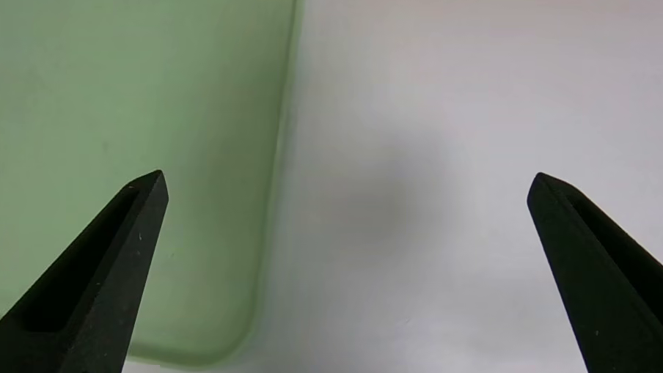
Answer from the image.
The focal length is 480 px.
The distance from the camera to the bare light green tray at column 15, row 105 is 283 mm.
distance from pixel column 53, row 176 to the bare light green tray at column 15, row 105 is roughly 54 mm
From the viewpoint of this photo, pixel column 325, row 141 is 262 mm away.
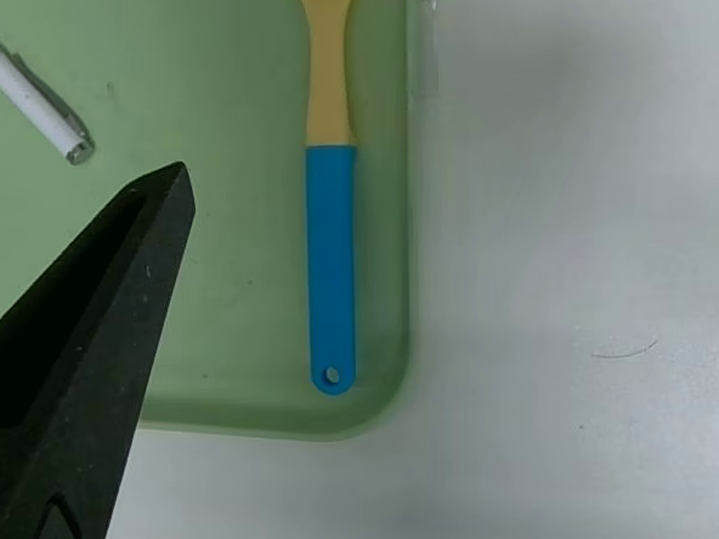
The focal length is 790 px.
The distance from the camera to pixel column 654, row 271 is 239 mm.
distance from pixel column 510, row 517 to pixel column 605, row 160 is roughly 121 mm
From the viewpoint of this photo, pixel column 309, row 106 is 245 mm away.
